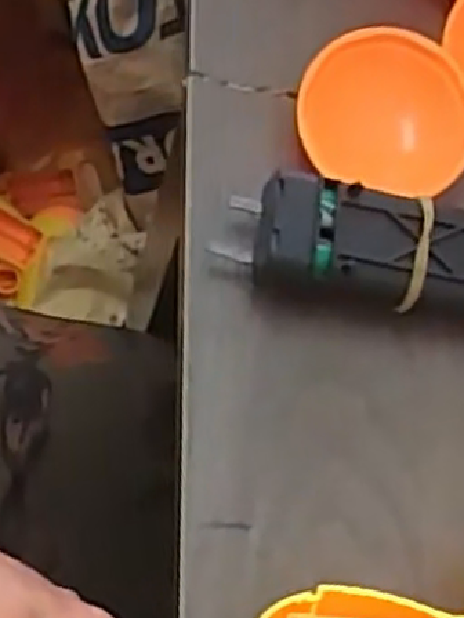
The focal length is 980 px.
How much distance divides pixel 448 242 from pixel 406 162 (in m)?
0.028

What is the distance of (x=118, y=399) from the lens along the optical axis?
420 millimetres

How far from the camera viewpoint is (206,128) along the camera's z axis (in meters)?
0.304

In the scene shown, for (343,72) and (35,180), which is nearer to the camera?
(343,72)

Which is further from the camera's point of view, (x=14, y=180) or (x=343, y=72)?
(x=14, y=180)

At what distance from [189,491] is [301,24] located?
0.513ft

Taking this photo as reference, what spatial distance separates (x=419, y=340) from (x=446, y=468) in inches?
1.55

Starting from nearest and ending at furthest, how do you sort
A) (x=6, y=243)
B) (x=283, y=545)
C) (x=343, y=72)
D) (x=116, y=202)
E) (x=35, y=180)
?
(x=283, y=545) < (x=343, y=72) < (x=116, y=202) < (x=6, y=243) < (x=35, y=180)

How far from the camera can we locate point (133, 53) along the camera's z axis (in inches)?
21.67

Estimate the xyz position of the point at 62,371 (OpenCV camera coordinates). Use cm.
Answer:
(-7.2, 2.7, 41.3)

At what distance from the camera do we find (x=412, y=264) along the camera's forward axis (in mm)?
281

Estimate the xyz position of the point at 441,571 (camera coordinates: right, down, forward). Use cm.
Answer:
(6.1, 7.7, 28.3)

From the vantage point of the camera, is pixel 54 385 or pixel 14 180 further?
pixel 14 180

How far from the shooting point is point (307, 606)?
24.8 cm

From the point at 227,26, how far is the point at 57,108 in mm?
588

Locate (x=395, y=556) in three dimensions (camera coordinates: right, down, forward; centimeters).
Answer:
(4.7, 7.2, 28.0)

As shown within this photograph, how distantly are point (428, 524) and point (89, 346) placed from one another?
19.8 centimetres

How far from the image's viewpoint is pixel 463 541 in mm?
287

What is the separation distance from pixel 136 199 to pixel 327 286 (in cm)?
34.9

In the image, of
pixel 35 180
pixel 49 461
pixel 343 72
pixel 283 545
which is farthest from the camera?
pixel 35 180

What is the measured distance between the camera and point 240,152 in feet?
0.993

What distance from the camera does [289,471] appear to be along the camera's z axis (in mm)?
278

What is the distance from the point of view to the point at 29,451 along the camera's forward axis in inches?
15.35
